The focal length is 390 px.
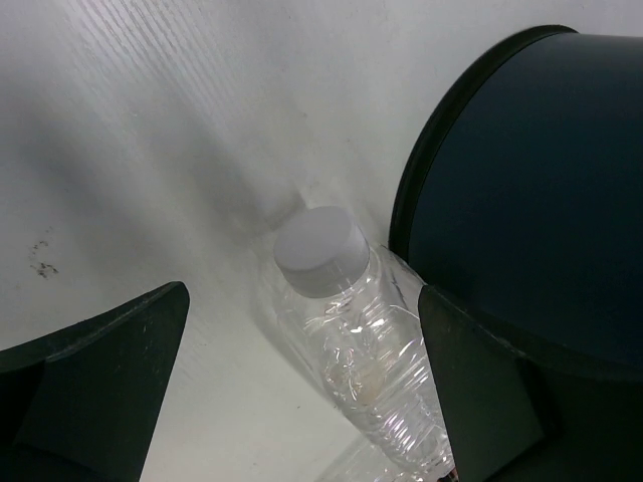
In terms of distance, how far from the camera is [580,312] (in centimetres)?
16.5

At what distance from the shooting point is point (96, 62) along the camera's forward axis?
13.3cm

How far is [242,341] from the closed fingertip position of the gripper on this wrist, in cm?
9.2

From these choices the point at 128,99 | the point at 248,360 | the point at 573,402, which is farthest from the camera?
the point at 248,360

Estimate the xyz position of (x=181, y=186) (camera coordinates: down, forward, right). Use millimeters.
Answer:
(-26, 167, -58)

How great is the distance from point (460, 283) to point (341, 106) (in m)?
0.113

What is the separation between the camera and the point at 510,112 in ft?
0.663

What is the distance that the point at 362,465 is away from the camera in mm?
379

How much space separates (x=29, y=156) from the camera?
134 millimetres

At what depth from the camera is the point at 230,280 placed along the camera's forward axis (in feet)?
0.662

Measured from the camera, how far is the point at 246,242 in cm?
19.7

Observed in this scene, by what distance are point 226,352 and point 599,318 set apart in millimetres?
181

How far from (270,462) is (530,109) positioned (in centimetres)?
28.9

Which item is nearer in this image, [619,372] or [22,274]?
[619,372]

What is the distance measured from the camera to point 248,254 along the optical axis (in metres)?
0.201

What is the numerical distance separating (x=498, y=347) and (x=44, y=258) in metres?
0.159

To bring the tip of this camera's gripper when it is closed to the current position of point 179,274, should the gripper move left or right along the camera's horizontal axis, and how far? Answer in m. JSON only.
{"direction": "left", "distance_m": 0.059}

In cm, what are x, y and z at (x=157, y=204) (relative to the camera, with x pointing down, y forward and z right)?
(-1.8, 16.5, -6.7)

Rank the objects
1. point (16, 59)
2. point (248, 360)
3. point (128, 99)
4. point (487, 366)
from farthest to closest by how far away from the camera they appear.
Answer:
1. point (248, 360)
2. point (128, 99)
3. point (16, 59)
4. point (487, 366)

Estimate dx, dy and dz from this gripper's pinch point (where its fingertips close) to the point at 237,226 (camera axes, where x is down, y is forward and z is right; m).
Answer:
(-0.027, 0.041, -0.033)

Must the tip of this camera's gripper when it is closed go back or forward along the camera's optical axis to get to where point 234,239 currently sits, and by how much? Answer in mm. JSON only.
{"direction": "forward", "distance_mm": 43}

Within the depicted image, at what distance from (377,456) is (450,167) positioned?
0.307 metres

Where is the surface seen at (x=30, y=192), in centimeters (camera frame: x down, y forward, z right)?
(-2.0, 13.8, -10.2)

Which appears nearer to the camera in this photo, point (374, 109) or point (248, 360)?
point (374, 109)

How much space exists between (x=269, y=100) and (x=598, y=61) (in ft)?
0.543

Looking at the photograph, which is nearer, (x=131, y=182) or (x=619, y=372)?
(x=619, y=372)

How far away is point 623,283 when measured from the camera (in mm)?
152
